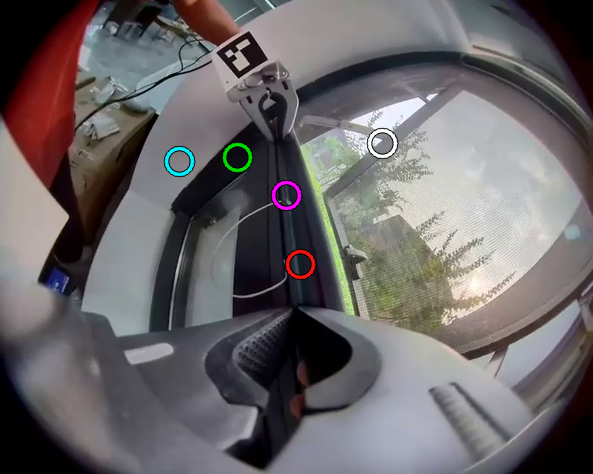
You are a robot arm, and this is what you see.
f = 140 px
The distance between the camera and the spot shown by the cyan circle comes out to 39.7 cm.
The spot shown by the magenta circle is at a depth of 15.1 cm.
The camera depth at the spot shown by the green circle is 43.9 cm.
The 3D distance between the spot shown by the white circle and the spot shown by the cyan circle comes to 75.0 cm.
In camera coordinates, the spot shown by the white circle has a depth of 41.6 cm.
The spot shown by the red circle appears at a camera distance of 11.2 cm.
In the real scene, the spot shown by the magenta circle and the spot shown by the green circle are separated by 41.8 cm, point to point.
